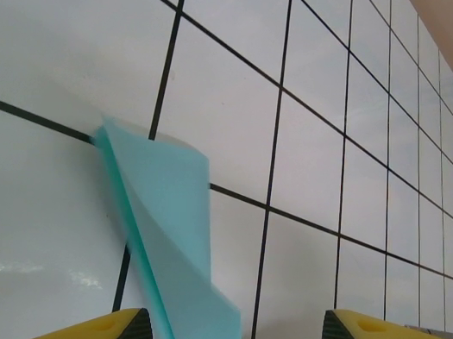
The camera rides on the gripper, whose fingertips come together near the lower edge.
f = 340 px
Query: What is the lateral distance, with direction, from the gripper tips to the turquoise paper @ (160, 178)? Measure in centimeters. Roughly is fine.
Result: The off-center distance of the turquoise paper @ (160, 178) from the gripper centerline is 4 cm to the left.
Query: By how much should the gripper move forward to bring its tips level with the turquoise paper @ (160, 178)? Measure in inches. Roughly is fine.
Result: Along the tool axis, the turquoise paper @ (160, 178) sits beyond the tool tip by 4 in.
